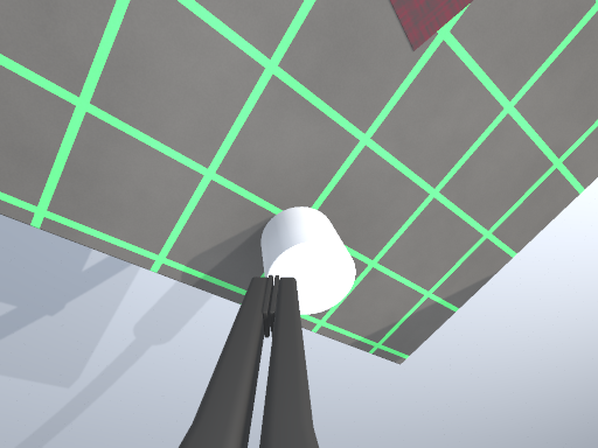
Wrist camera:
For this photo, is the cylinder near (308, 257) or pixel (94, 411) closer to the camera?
cylinder near (308, 257)

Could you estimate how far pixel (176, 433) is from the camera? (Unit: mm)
1312

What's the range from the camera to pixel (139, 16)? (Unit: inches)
4.4

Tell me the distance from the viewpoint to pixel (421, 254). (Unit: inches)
7.7

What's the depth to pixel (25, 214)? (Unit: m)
0.139

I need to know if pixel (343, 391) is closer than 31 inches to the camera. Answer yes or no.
No.

